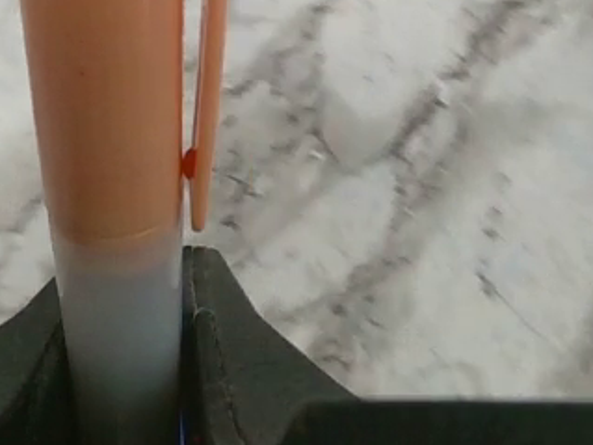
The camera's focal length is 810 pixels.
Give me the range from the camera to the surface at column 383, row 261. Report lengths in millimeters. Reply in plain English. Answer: Looking through the camera, the surface at column 383, row 261 is about 261 millimeters away.
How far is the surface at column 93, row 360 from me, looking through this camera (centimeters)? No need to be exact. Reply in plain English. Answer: Looking through the camera, the surface at column 93, row 360 is about 9 centimeters away.
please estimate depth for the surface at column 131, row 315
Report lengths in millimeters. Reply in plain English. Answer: The depth of the surface at column 131, row 315 is 89 millimeters.
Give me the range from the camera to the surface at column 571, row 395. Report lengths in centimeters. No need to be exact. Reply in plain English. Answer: The surface at column 571, row 395 has a depth from the camera of 29 centimeters.
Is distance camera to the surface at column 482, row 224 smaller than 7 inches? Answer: Nope.
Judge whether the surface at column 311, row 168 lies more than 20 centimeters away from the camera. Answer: Yep.
